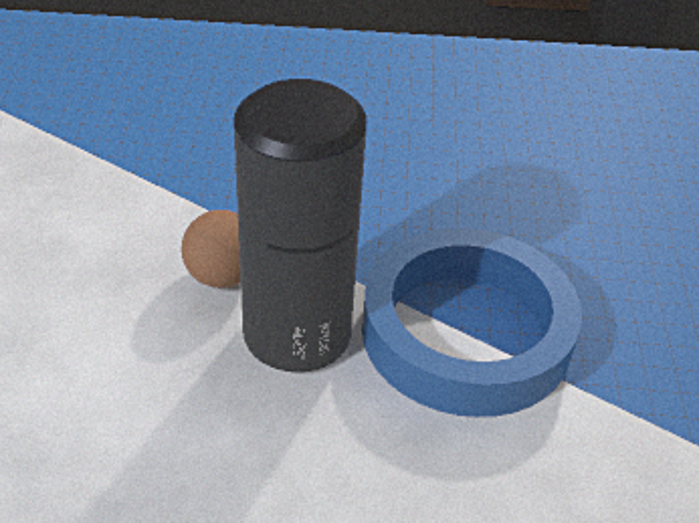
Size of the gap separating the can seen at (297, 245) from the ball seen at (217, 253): 0.4 inches
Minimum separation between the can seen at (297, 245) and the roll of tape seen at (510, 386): 0.2 inches
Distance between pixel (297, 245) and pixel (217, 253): 3.3 inches
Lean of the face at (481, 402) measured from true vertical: 0°
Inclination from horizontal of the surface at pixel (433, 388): 90°
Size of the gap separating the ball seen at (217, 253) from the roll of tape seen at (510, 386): 2.2 inches
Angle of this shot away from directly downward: 46°
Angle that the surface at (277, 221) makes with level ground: 90°
